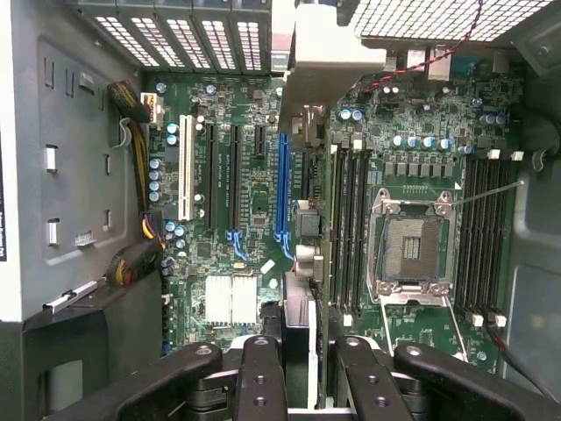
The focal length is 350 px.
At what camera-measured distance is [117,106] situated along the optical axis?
227mm

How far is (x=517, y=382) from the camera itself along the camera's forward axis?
29.5 cm

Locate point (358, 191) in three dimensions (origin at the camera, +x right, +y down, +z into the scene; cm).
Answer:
(6.8, -2.0, 29.7)

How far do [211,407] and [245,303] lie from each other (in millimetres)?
204

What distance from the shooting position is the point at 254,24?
0.20 meters

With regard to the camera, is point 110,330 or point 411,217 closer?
point 110,330

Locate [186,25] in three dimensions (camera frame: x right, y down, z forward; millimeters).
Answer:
(-55, -111, 201)

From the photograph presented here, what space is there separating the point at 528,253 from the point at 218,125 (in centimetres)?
28.3

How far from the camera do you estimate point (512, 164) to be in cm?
29.6

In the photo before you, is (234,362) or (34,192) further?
(34,192)

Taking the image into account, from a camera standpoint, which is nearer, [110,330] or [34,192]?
[34,192]

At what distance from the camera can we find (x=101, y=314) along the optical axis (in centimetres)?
18.8

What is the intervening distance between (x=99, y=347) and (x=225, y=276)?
0.12 m

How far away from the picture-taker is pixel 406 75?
0.28 m

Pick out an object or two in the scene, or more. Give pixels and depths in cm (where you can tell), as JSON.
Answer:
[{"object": "gpu", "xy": [302, 254]}, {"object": "motherboard", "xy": [237, 211], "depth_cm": 29.5}]

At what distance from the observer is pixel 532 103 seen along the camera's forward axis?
28.5cm

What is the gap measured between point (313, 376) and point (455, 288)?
0.24 meters

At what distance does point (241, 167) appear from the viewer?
29.5 cm
